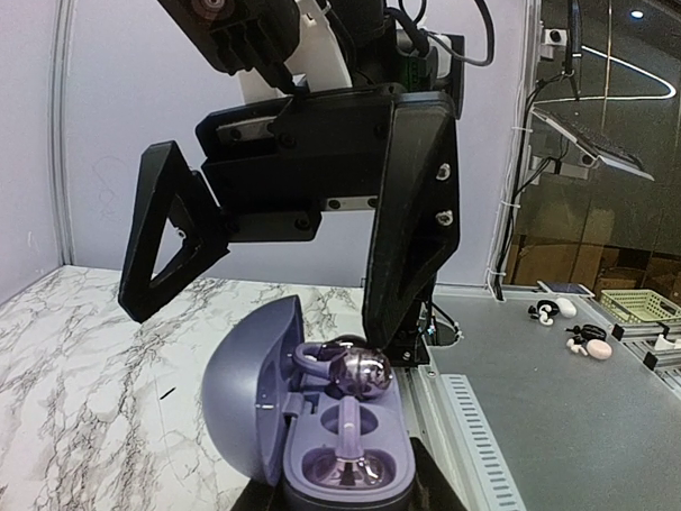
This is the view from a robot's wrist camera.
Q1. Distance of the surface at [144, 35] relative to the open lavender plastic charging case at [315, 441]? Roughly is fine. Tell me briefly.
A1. Approximately 86 cm.

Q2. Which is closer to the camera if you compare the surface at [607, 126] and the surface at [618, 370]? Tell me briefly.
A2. That would be the surface at [618, 370].

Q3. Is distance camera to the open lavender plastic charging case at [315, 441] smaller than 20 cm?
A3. Yep

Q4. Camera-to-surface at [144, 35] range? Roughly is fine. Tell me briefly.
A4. Around 64 cm.

